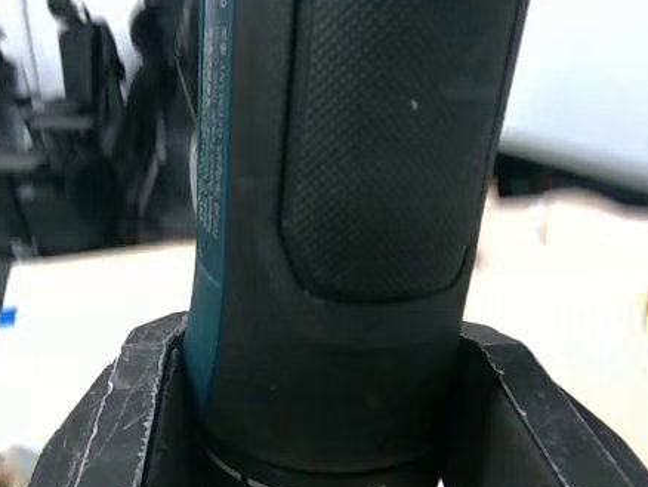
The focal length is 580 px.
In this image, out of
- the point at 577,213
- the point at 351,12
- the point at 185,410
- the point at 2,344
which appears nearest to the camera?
the point at 351,12

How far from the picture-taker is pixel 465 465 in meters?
0.077

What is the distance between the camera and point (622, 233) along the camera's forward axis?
62.5 cm

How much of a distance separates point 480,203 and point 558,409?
0.025 m

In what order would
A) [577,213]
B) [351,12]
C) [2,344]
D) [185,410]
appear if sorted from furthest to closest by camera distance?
[577,213]
[2,344]
[185,410]
[351,12]

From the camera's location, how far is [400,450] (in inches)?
2.92

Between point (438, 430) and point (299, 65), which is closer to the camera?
point (299, 65)

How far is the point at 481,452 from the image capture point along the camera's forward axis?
0.237 ft

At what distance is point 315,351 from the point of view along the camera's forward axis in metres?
0.065

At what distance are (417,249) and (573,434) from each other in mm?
26

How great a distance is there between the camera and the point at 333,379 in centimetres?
6.7

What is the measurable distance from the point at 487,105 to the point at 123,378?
53 millimetres

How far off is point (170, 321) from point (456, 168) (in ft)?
0.156

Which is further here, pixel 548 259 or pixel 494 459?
pixel 548 259

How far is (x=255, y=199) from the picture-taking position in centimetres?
6.1

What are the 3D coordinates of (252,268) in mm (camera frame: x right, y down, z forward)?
(-8, 3, 63)

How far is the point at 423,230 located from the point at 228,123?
0.078ft

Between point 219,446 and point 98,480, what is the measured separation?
0.020 m

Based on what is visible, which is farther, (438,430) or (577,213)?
(577,213)

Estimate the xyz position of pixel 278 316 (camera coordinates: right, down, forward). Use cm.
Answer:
(-0.5, 0.8, 6.4)

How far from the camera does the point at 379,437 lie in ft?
0.236

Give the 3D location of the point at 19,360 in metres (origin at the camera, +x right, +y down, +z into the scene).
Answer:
(-0.251, 0.097, 0.456)

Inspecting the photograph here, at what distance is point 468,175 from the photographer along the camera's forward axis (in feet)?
0.212
